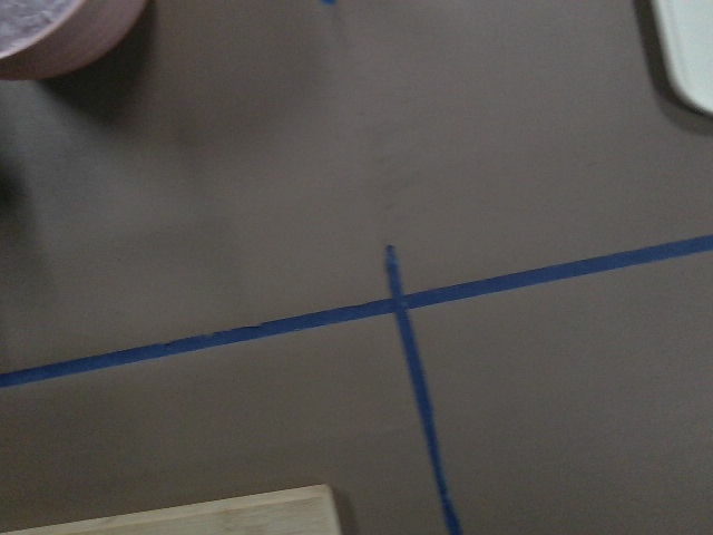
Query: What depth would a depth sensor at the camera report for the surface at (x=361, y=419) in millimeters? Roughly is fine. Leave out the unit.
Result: 365
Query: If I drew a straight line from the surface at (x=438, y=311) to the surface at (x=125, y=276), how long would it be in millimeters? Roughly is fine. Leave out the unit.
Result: 228
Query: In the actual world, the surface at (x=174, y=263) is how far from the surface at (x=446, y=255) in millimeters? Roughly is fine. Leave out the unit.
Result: 195
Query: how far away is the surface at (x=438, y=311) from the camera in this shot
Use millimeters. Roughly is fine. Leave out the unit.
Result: 361
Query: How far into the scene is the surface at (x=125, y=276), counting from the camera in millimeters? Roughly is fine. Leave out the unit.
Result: 379
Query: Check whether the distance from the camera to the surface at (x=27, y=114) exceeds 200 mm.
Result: yes
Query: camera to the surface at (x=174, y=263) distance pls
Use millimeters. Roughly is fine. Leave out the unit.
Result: 376
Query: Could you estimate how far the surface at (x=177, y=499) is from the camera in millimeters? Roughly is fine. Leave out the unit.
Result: 377
